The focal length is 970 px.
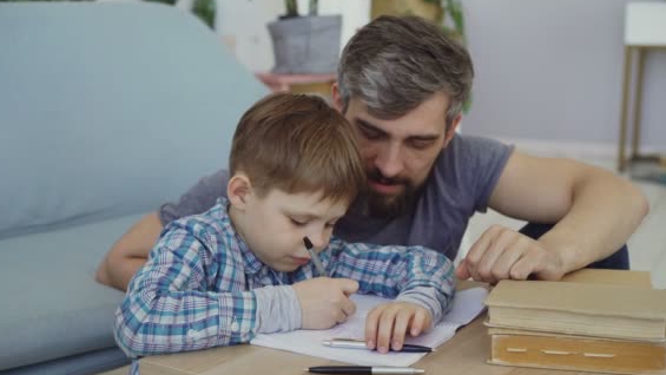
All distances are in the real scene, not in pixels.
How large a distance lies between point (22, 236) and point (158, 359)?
113 centimetres

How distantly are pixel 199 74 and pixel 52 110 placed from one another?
1.38 ft

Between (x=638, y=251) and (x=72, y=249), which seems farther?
(x=638, y=251)

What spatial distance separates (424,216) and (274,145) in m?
0.57

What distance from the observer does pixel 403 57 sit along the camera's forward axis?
1557 mm

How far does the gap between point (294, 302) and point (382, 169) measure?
47 centimetres

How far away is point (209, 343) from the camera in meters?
1.12

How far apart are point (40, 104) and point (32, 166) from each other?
0.15 m

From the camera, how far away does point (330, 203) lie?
1.24m

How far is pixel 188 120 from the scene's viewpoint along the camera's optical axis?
2.37 m

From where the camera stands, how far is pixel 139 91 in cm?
234

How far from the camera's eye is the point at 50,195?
84.4 inches

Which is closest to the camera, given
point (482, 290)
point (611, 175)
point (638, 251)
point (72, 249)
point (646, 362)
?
point (646, 362)

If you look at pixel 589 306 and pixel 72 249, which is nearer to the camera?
pixel 589 306

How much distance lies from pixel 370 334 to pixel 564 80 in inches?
188

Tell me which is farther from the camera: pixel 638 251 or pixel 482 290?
pixel 638 251

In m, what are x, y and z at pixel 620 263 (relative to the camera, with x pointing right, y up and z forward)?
(0.49, -0.13, 1.66)

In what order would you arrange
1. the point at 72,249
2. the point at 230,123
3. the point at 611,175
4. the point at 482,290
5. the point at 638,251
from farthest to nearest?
1. the point at 638,251
2. the point at 230,123
3. the point at 72,249
4. the point at 611,175
5. the point at 482,290

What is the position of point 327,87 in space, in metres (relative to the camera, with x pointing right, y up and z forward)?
(-0.02, 0.39, 3.78)

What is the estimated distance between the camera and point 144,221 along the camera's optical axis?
174 centimetres

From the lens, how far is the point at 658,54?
17.5ft

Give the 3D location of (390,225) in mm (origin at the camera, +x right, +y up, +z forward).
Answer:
(103, -68, 1730)

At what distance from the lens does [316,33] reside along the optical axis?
3917 mm
